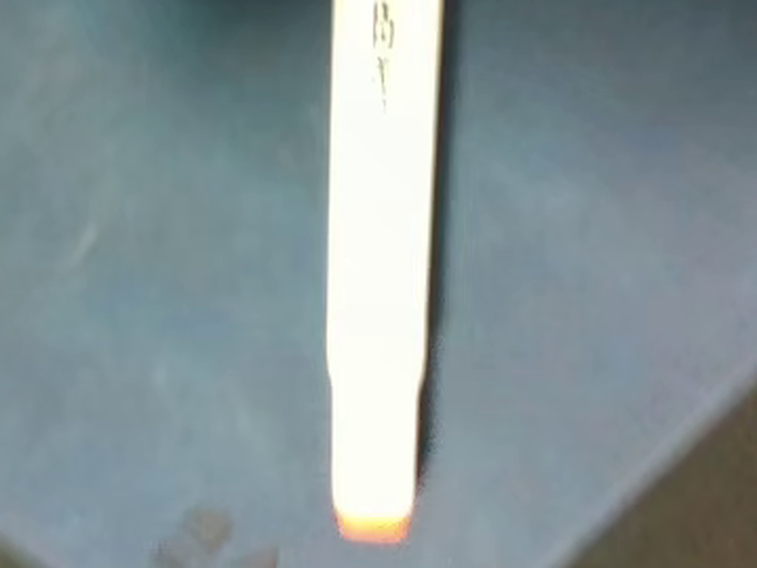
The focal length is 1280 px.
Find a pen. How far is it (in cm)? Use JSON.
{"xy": [389, 146], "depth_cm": 17.8}
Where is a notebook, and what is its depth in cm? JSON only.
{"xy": [43, 210], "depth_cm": 20.5}
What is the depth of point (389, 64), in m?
0.176
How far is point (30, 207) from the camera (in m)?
0.206
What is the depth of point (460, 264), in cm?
18.3
